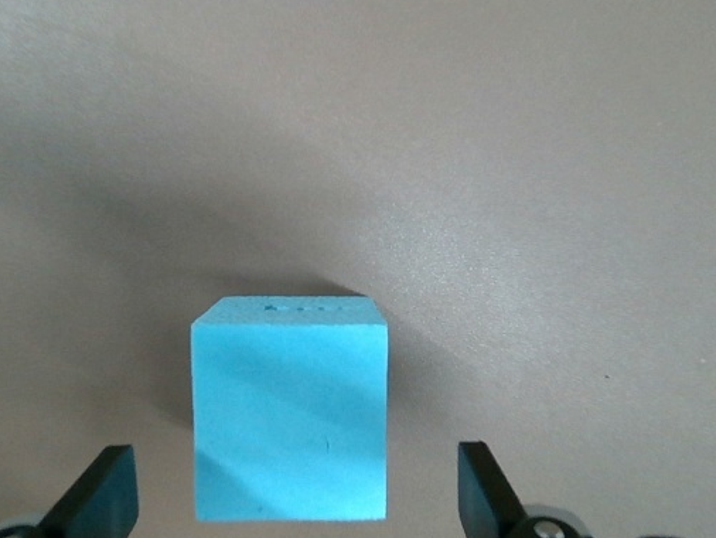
In the wrist camera image, what side-to-side and up-down translation aligns the tool tip with the light blue block at <289, 370>?
3 millimetres to the left, then 25 millimetres up
